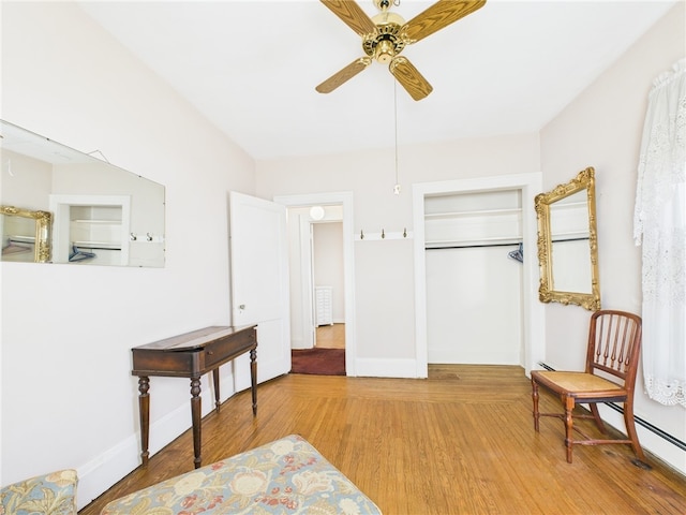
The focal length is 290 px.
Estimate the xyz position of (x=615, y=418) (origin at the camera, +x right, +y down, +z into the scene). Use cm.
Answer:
(201, 119, 211)

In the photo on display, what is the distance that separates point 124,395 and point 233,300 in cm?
123

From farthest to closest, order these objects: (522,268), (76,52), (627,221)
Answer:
(522,268) → (627,221) → (76,52)

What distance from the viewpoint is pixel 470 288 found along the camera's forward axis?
145 inches

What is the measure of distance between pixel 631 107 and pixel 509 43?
0.95 m

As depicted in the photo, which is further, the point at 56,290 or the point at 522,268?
the point at 522,268

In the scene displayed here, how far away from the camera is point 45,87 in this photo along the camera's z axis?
140cm

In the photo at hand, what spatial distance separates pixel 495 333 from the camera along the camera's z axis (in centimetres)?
363

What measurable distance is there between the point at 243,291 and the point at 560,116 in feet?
11.6

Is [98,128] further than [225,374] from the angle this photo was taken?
No

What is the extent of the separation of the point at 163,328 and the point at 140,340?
7.4 inches

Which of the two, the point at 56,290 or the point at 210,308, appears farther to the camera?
the point at 210,308

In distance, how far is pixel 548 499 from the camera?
154 centimetres

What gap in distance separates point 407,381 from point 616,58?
326 centimetres

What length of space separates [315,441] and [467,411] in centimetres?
135

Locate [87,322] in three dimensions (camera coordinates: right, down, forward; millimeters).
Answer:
(-1404, 356, 1571)

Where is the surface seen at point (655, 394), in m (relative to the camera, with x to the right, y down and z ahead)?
(1.84, 0.80, 1.69)

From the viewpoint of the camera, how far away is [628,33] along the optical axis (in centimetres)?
182

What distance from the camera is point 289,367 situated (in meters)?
3.58

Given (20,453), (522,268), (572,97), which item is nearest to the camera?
(20,453)

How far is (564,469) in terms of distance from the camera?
5.78 feet

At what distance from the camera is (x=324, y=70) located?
6.81ft

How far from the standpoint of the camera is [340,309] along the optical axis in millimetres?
7020
